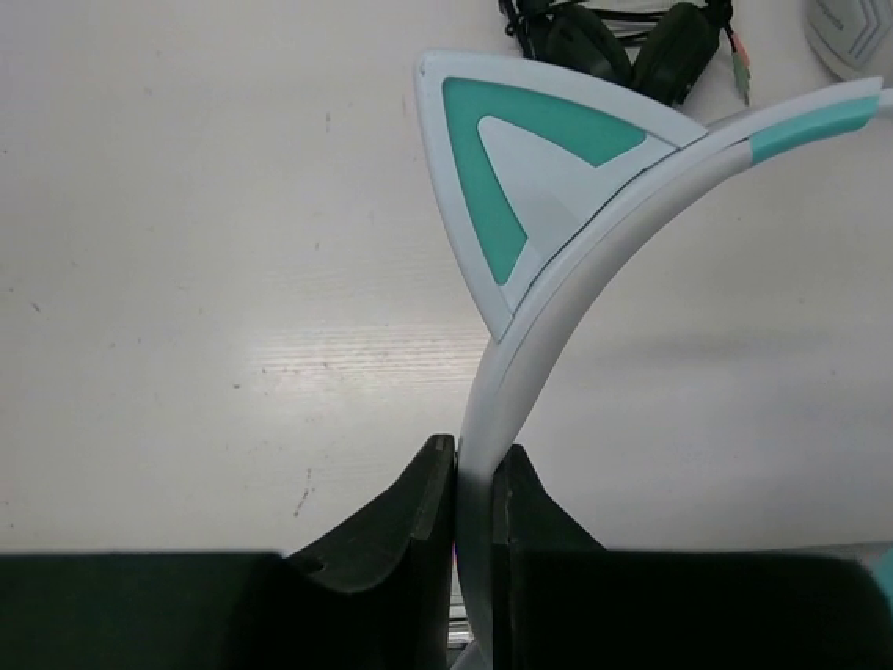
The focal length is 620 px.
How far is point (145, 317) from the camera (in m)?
0.501
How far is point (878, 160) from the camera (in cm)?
48.8
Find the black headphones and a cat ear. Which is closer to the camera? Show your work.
Black headphones: at (567, 35), depth ≈ 43.1 cm
Cat ear: at (535, 145), depth ≈ 11.1 cm
Comparison: 11.1 < 43.1
Closer to the camera: cat ear
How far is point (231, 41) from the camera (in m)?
0.505
